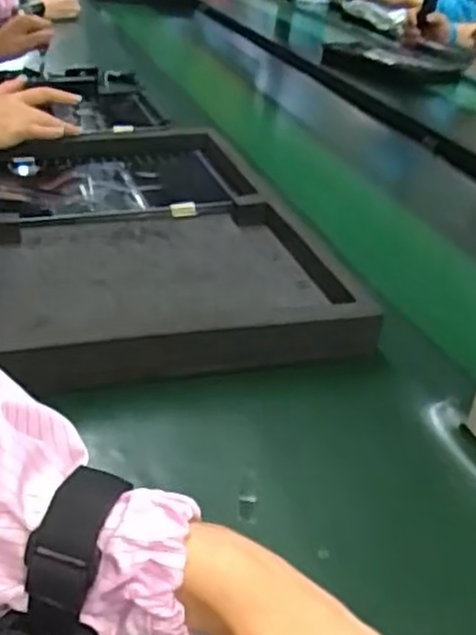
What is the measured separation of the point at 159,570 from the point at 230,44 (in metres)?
1.607

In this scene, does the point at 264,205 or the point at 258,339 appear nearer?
the point at 258,339

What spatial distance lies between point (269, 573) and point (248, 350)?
256mm

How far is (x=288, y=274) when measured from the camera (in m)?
0.609

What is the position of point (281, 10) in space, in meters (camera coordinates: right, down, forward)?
(0.138, -0.994, 2.292)

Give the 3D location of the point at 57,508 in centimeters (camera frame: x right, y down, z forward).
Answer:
(-6.7, 7.0, 26.5)

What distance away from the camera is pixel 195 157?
2.737ft

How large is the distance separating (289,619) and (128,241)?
0.439m

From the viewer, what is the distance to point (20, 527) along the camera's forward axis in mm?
261

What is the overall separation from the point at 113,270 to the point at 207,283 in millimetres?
80

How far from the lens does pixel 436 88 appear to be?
4.891 ft

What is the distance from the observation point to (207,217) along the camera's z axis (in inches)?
27.68

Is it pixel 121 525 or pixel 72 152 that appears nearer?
pixel 121 525

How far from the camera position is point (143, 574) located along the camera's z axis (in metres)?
0.255

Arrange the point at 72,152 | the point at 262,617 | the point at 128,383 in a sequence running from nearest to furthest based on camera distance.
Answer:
the point at 262,617 < the point at 128,383 < the point at 72,152

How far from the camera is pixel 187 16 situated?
1.834m

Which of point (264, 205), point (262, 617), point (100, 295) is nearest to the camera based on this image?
point (262, 617)

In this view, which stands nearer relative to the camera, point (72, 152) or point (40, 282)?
point (40, 282)

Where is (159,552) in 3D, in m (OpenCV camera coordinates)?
(-0.028, 0.082, 0.255)

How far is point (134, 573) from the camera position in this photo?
25.5 cm

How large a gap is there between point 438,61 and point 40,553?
5.564 feet

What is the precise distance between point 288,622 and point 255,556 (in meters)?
0.025

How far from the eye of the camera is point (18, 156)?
769mm
